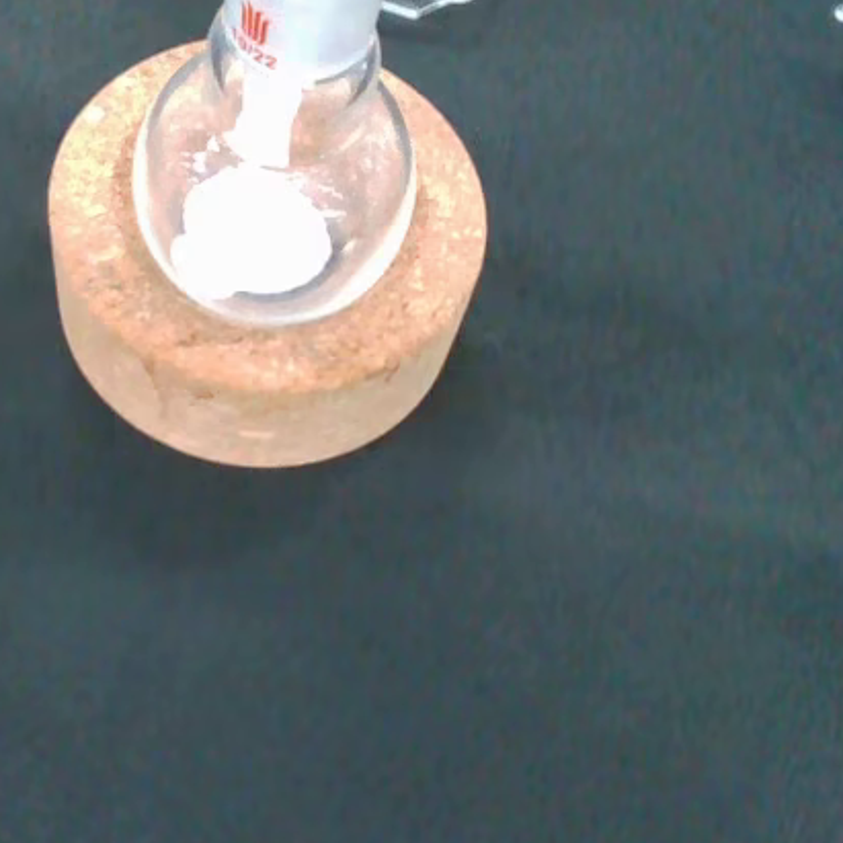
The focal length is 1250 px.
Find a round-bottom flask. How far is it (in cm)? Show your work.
Position in the image: (273, 158)
Opposite edges: (138, 144), (409, 144)
Span in pixels = 409 − 138 = 271 px
Actual span ≈ 4.6 cm
Depth = focal length × actual span ÷ span in pixels = 1250 × 4.6 ÷ 271 = 21.2 cm
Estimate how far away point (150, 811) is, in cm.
20.2
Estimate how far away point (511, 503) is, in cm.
23.3
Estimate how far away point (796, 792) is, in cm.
21.3
